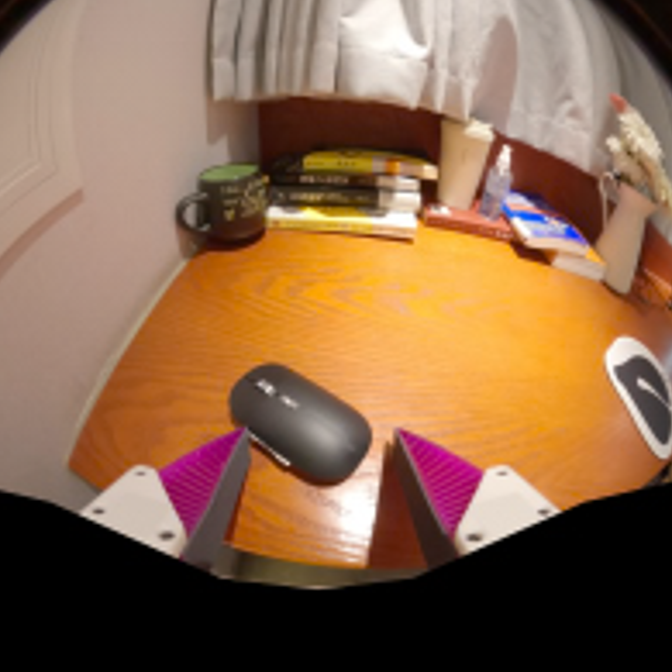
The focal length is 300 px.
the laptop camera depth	No laptop in this image
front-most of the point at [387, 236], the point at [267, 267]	The point at [267, 267]
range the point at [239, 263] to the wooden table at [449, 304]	25.4 centimetres
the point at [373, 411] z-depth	22.6 centimetres
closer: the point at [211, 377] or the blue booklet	The point at [211, 377]
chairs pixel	Not visible
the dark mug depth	31.5 centimetres
